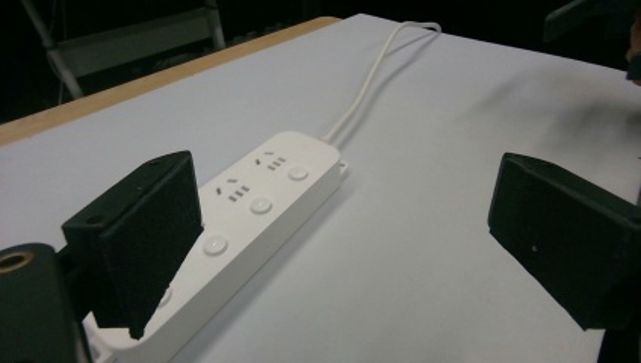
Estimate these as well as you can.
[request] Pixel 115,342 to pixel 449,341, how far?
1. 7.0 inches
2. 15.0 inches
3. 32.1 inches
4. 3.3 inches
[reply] 1.
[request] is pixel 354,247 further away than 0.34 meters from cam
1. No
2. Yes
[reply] 1.
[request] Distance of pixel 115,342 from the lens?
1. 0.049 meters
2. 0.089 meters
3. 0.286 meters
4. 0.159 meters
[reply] 4.
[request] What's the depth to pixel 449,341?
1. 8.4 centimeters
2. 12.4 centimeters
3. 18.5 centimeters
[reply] 3.
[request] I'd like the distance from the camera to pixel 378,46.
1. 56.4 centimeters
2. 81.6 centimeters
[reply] 1.
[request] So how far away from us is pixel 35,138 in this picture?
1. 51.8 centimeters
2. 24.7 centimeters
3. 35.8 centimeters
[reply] 3.
